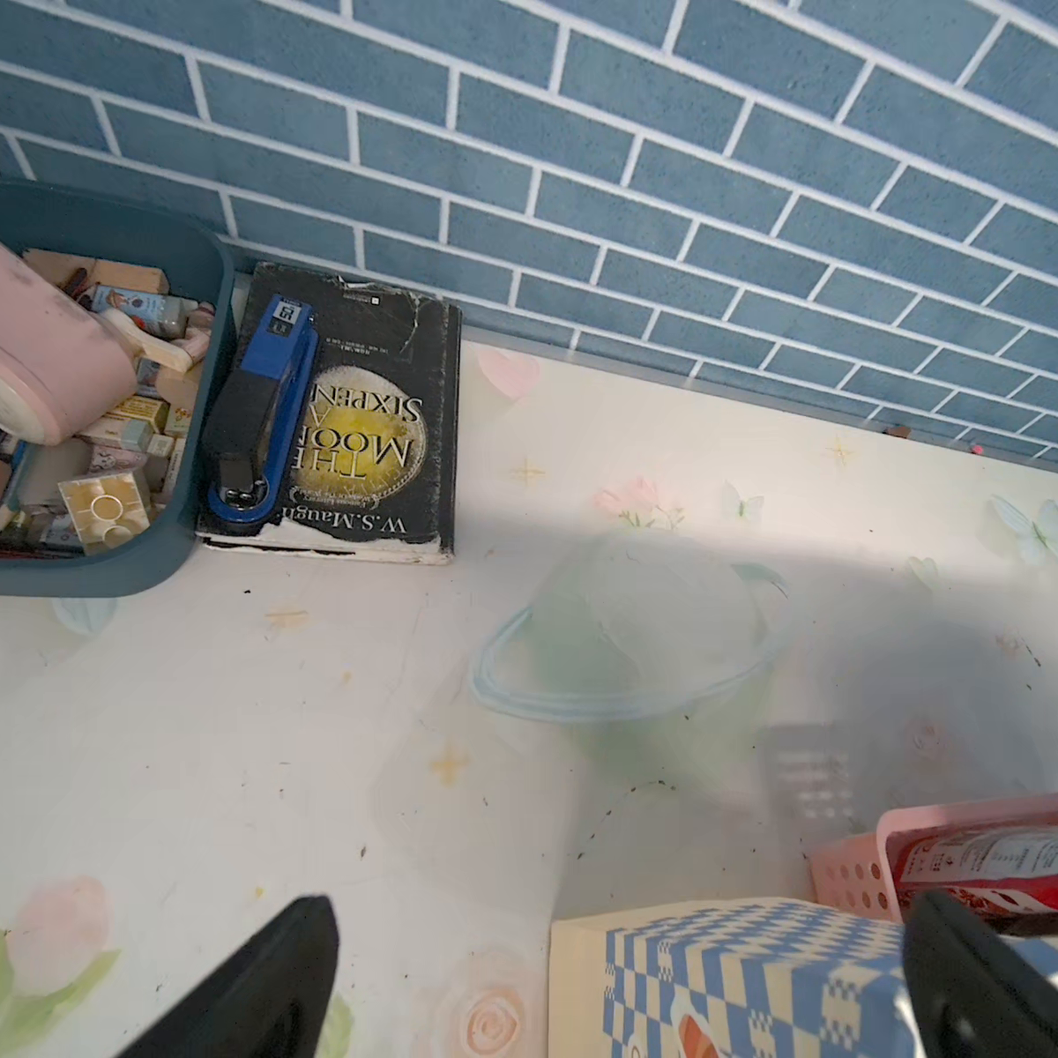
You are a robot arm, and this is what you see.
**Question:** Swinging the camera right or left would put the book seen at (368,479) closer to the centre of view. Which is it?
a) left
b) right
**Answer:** a) left

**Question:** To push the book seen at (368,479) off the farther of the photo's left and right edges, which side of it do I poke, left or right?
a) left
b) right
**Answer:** a) left

